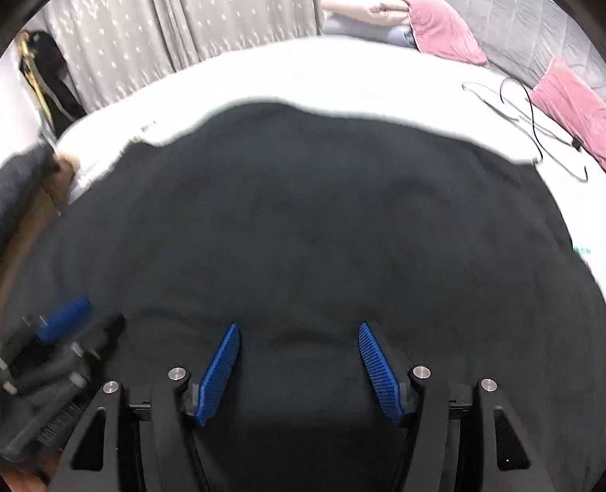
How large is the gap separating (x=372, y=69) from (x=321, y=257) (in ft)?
1.809

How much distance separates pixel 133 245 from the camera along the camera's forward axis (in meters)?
0.164

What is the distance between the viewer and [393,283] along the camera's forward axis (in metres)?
0.133

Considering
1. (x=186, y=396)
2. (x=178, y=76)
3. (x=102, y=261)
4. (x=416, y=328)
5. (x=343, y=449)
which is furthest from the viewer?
(x=178, y=76)

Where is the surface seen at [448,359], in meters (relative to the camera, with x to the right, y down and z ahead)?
(0.082, 0.062, 0.109)

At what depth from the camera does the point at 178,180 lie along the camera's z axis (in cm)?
19.2

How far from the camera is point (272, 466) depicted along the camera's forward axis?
83 mm

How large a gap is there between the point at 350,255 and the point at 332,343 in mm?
53

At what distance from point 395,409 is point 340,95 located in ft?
1.347

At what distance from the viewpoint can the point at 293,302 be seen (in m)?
0.131

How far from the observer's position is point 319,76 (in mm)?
418

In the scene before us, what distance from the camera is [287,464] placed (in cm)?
8.4

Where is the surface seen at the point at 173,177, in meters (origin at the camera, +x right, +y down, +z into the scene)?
(-0.117, -0.064, 0.195)

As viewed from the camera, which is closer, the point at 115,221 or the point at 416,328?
the point at 416,328

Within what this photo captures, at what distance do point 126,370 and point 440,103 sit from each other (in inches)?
21.00

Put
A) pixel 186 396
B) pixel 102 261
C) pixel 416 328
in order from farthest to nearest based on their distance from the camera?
1. pixel 102 261
2. pixel 416 328
3. pixel 186 396

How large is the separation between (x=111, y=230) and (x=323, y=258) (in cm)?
19.5

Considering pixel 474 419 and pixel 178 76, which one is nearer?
pixel 474 419

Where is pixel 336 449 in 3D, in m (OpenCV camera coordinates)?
(0.017, 0.097, 0.086)

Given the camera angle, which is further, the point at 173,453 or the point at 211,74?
the point at 211,74

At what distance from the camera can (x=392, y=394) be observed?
0.070 meters

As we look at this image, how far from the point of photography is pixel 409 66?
49.3 cm

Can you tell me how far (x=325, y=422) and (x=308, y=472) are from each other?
0.030m
